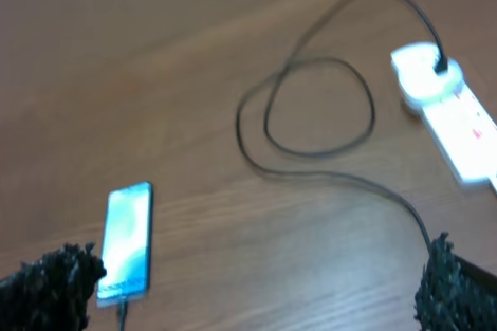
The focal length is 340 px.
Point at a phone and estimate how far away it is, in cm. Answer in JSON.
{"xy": [126, 253], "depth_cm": 47.0}
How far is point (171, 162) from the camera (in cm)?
54.0
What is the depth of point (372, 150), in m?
0.445
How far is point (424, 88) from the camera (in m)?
0.408
